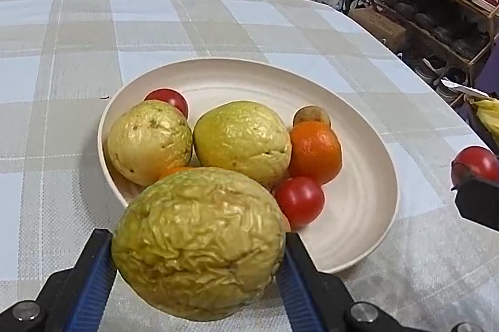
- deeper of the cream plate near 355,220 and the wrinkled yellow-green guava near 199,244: cream plate
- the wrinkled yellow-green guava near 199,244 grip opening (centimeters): 4.9
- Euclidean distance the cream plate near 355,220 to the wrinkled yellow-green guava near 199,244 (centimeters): 20.0
